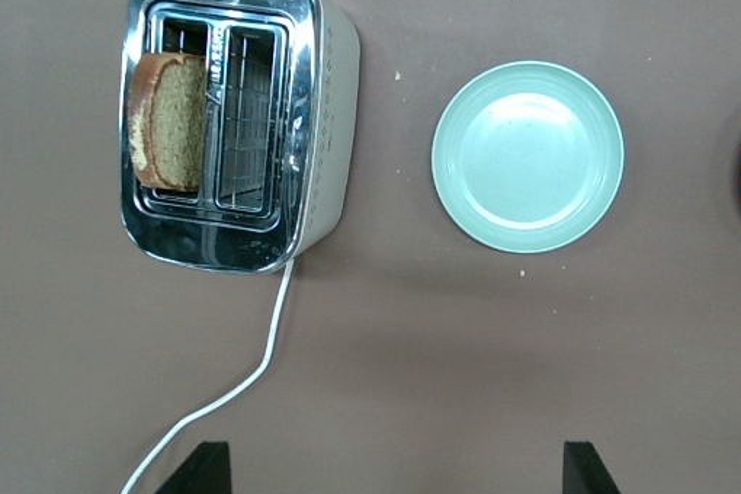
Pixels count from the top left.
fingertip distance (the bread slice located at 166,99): 35.0 cm.
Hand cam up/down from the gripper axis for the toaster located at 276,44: Up.
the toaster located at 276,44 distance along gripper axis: 27.4 cm.
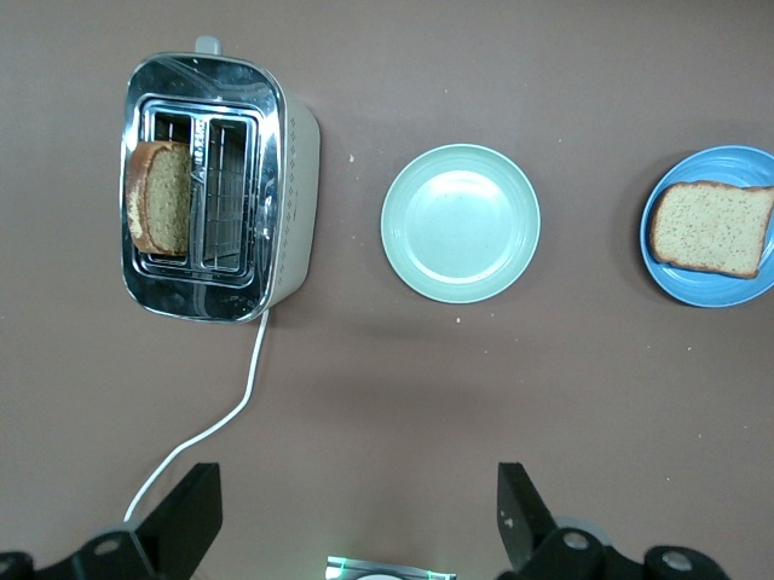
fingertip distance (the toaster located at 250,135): 35.3 cm.
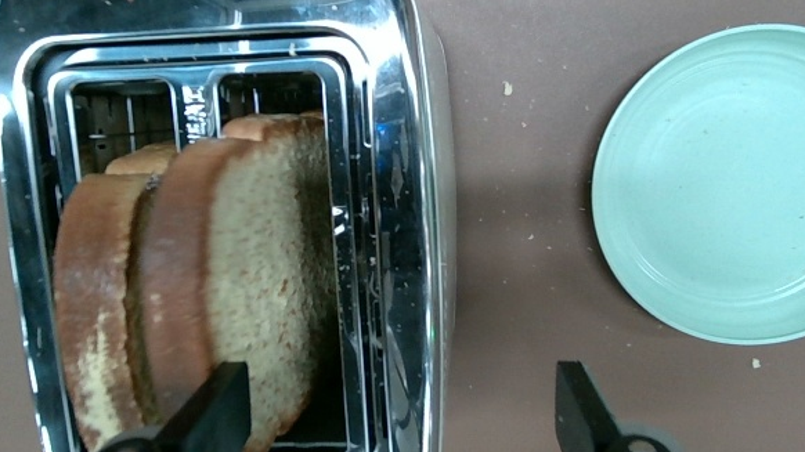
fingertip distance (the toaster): 13.7 cm.
